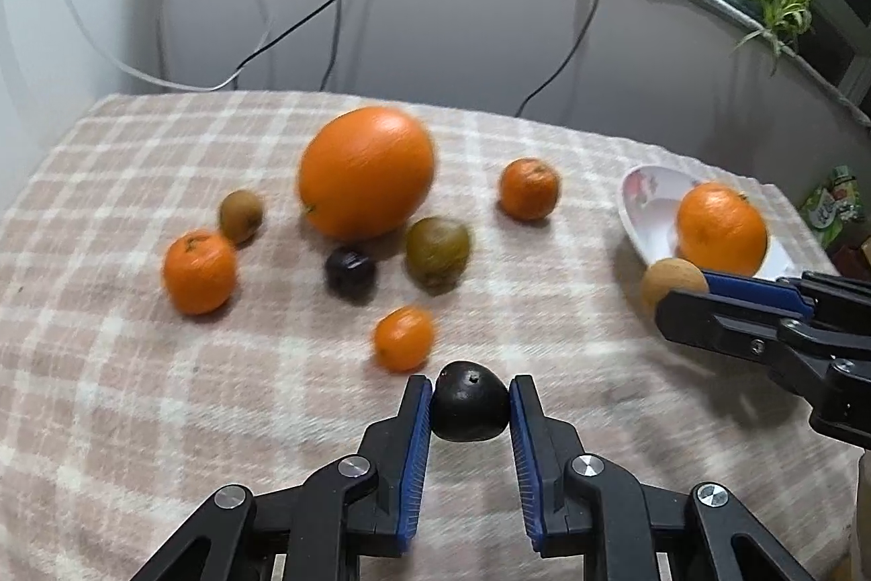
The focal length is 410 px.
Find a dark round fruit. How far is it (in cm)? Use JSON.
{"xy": [469, 404], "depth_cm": 10.8}
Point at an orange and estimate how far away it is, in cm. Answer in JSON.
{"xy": [364, 176], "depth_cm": 17.1}
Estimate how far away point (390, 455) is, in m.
0.08
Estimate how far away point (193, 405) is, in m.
0.13
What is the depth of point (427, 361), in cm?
17.3
